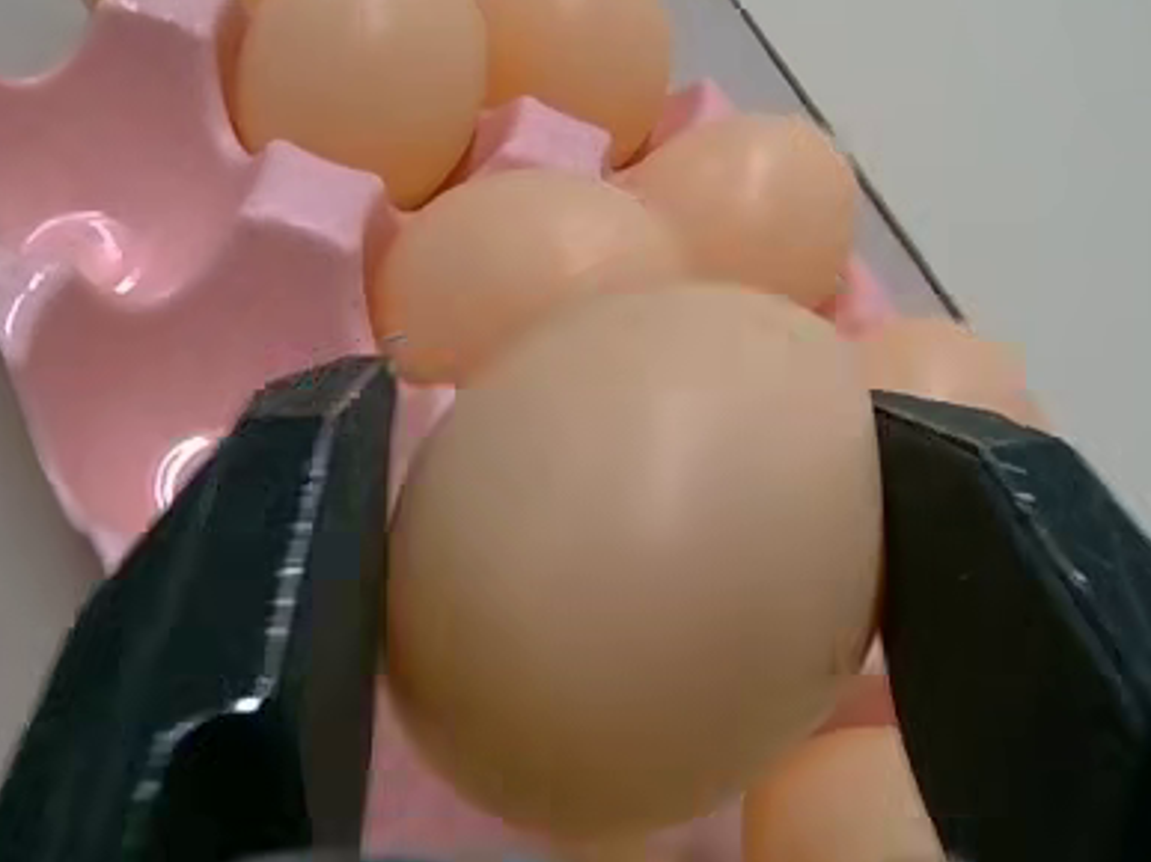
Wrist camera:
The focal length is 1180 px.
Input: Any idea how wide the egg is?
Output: The egg is approximately 1.4 inches in width.
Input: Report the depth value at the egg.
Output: The egg is at a depth of 3.2 inches.
